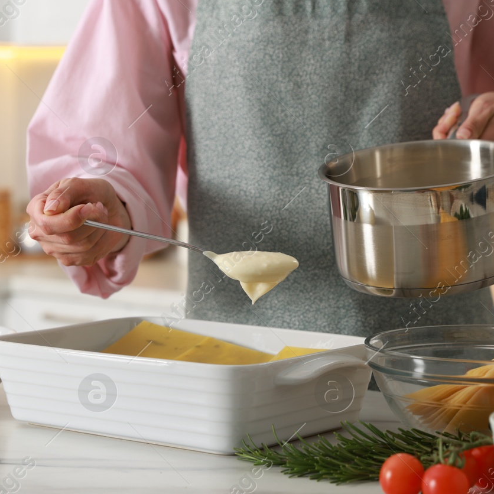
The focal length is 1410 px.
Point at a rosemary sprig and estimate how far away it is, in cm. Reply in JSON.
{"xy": [359, 452], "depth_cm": 108.0}
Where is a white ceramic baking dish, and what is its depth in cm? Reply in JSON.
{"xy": [181, 385], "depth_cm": 110.3}
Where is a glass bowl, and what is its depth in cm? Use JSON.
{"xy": [460, 369], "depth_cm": 108.2}
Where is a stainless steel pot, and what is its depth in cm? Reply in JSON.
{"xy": [426, 215], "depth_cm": 116.3}
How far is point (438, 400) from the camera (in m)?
1.085
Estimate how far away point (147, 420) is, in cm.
113.7
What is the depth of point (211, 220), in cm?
151.5
